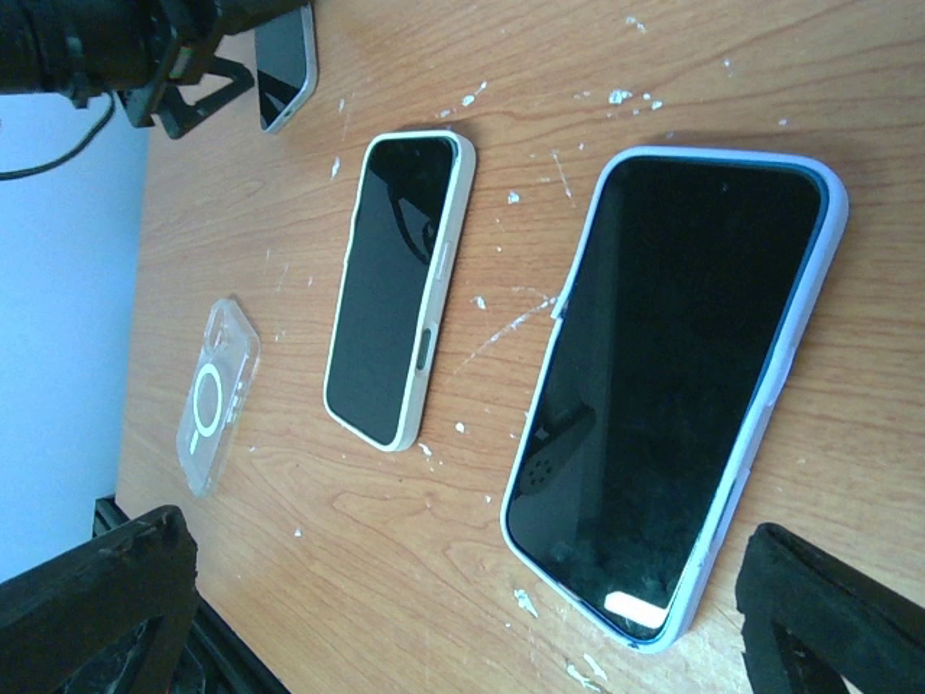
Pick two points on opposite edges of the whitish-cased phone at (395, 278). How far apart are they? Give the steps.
Real size ≈ 15.1 cm
Endpoints: (363, 438), (426, 131)
Size in pixels = √((426 − 363)² + (438 − 131)²) = 313 px
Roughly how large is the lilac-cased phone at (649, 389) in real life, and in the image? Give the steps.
Real size ≈ 15.1 cm
Endpoints: (568, 600), (742, 152)
Size in pixels = √((742 − 568)² + (600 − 152)²) = 481 px
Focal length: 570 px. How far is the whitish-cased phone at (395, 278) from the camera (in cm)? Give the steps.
Depth = focal length × real size / size in pixels = 570 × 15.1 / 313 = 27.5 cm
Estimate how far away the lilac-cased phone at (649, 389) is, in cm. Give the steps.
Depth = focal length × real size / size in pixels = 570 × 15.1 / 481 = 17.9 cm
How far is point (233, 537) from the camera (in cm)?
41.3
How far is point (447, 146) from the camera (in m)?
0.250
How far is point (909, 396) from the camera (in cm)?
13.9
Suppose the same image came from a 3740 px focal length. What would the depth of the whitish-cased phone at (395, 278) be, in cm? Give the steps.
Depth = focal length × real size / size in pixels = 3740 × 15.1 / 313 = 180.4 cm
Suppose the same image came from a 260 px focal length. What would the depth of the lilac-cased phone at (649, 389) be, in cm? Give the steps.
Depth = focal length × real size / size in pixels = 260 × 15.1 / 481 = 8.2 cm
